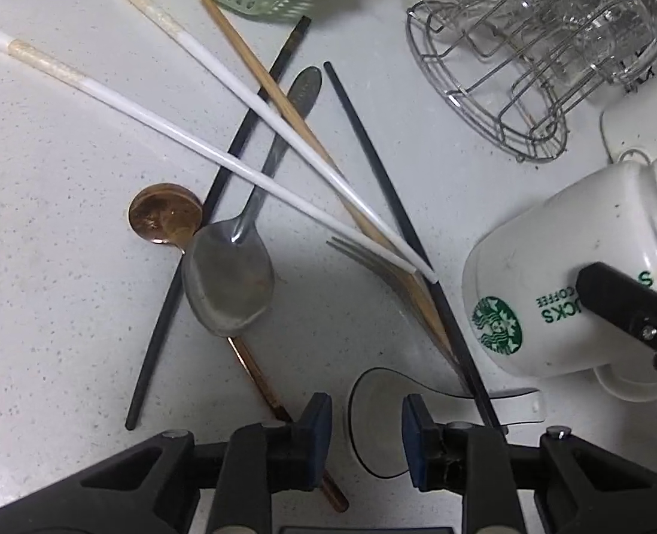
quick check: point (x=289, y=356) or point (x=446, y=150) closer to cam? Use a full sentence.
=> Measured from the camera, the closer of point (x=289, y=356) and point (x=446, y=150) is point (x=289, y=356).
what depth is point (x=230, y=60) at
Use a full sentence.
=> From the viewpoint of this photo, point (x=230, y=60) is 8.6 in away.
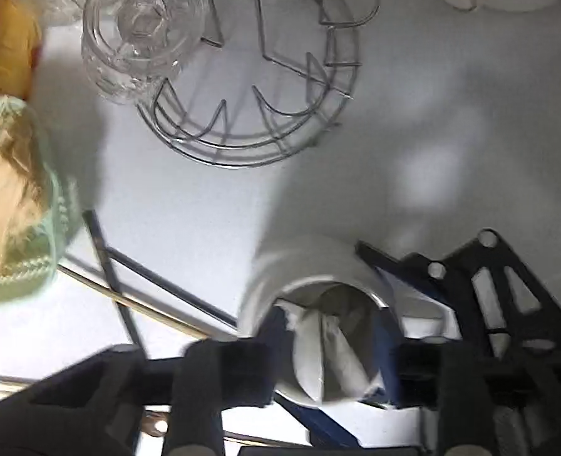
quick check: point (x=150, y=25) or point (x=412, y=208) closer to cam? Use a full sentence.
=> Measured from the camera, the closer of point (x=150, y=25) and point (x=412, y=208) is point (x=150, y=25).
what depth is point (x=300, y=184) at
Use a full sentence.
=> From the viewpoint of this photo, point (x=300, y=184) is 13.1 in away.
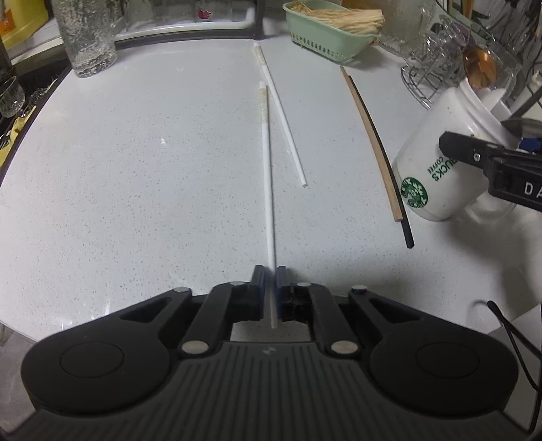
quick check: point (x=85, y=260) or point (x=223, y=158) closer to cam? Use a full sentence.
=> Measured from the camera, the closer of point (x=85, y=260) and point (x=223, y=158) is point (x=85, y=260).
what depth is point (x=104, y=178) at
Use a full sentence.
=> From the viewpoint of this photo, point (x=104, y=178) is 7.8 in away.
